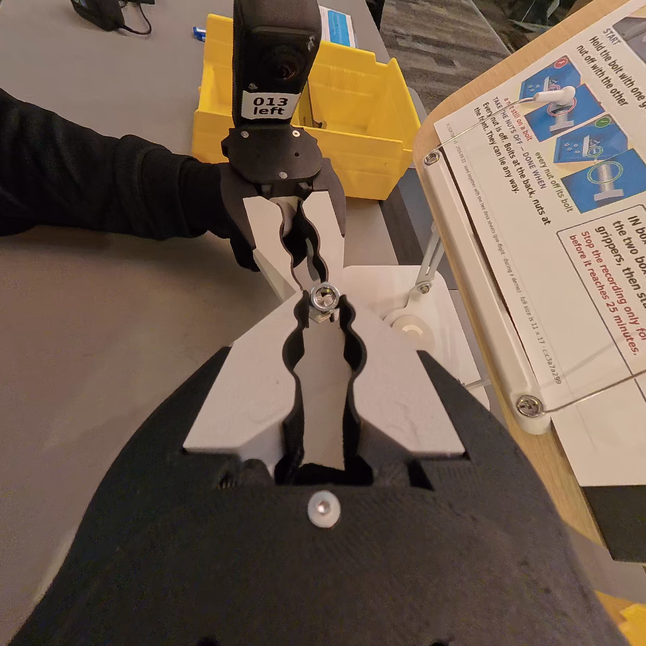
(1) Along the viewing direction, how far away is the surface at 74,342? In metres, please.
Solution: around 0.270 m
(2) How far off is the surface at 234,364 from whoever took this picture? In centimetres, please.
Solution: around 8.7 cm
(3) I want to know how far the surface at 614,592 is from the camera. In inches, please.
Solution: around 11.2 in
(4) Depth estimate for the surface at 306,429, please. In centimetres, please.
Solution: around 28.4 cm
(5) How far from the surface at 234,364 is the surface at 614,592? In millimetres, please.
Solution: around 473 mm
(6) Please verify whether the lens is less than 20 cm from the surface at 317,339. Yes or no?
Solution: no
